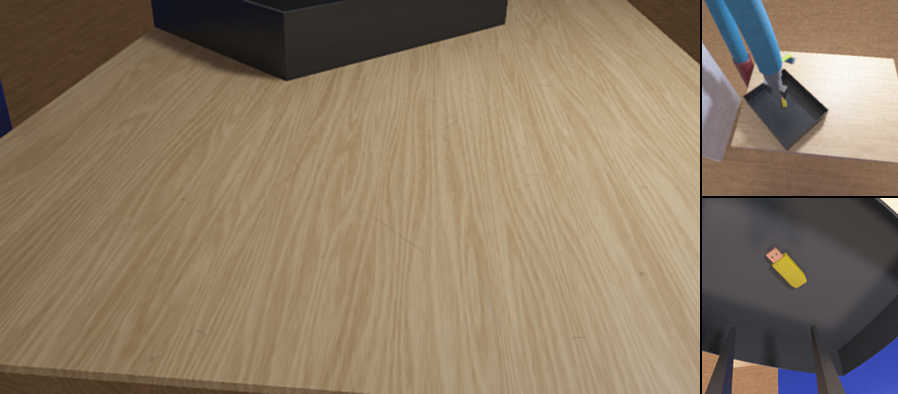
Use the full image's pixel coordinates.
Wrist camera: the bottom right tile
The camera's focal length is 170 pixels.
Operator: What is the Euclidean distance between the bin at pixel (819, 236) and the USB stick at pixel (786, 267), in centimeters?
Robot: The Euclidean distance from the bin at pixel (819, 236) to the USB stick at pixel (786, 267) measures 4.5 cm.
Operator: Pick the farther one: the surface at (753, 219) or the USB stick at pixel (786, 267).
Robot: In this photo, of the surface at (753, 219) and the USB stick at pixel (786, 267), the more distant one is the USB stick at pixel (786, 267).
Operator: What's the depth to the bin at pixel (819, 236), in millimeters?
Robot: The bin at pixel (819, 236) sits 160 mm from the camera.
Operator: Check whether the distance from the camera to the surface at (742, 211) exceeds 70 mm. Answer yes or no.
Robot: yes
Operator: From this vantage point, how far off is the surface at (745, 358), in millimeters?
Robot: The surface at (745, 358) has a depth from the camera of 206 mm.
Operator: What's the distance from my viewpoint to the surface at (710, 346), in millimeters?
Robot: The distance from the camera to the surface at (710, 346) is 191 mm.
